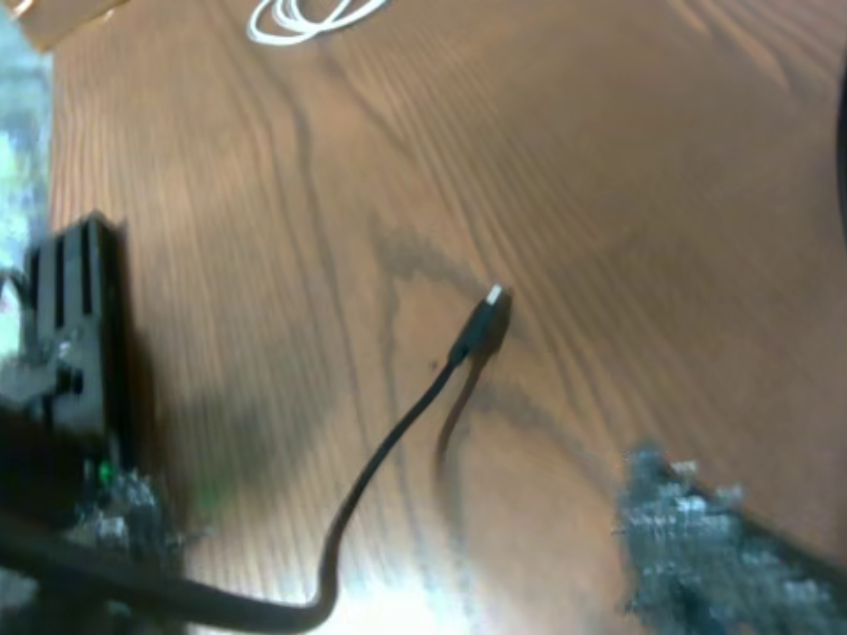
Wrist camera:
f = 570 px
<question>How far would my fingertips travel in a straight line to get to the plug at [487, 316]? (Unit: centimeters) Answer in a sentence.</question>
<answer>The distance separating the plug at [487, 316] from the fingertips is 19.2 cm.</answer>
